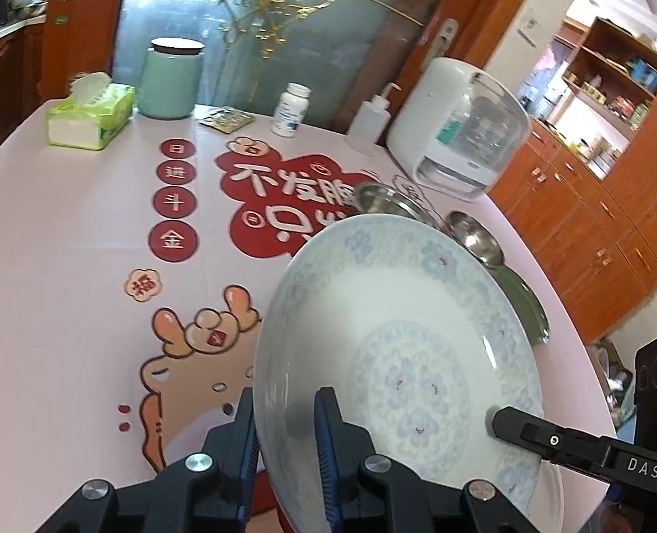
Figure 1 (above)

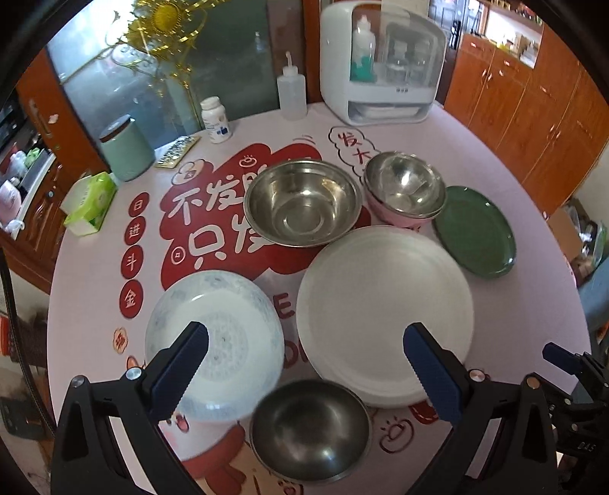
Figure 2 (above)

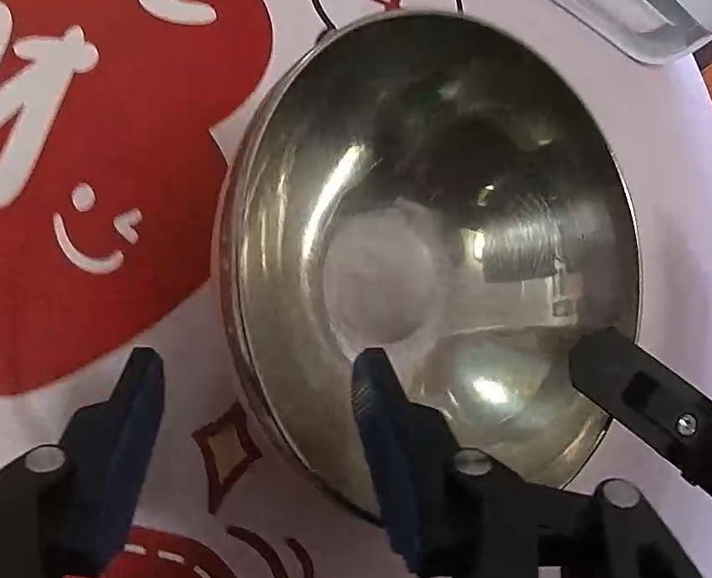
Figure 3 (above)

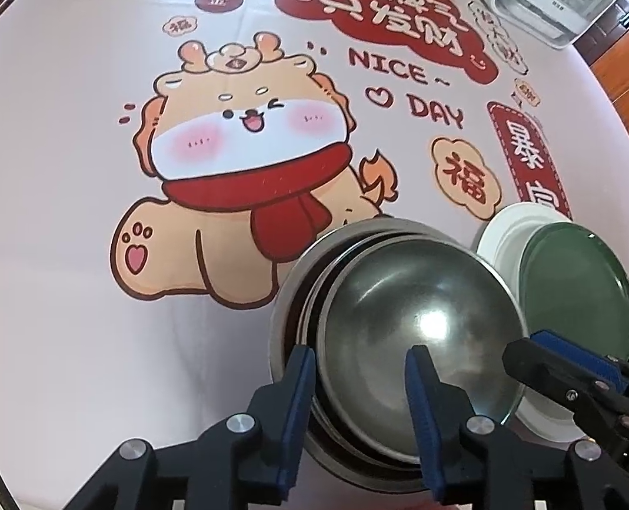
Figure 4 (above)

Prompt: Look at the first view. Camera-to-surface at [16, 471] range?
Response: around 0.130 m

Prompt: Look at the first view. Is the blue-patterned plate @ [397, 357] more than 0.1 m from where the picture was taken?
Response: yes

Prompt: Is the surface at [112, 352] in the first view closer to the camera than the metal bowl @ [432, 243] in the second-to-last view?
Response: no

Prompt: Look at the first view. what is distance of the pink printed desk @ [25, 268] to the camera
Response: around 0.235 m

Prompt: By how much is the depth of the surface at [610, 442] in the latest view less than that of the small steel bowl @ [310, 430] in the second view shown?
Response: 0.106 m

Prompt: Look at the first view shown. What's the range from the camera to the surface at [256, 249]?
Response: around 0.381 m

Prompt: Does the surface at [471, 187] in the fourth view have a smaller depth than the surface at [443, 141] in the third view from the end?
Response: yes

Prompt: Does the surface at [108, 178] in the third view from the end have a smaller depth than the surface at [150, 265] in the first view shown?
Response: no

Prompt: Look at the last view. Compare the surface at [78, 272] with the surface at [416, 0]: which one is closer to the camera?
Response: the surface at [78, 272]

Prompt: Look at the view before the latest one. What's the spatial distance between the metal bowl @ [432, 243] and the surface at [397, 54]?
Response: around 0.059 m

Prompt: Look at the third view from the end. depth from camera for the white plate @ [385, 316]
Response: around 0.267 m

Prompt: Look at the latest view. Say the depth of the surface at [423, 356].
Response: around 0.104 m

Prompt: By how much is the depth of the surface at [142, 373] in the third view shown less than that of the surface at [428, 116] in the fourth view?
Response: 0.235 m

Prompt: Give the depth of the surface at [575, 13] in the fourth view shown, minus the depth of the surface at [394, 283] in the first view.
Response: 0.296 m

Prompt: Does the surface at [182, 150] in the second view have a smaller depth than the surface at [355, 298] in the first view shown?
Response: no

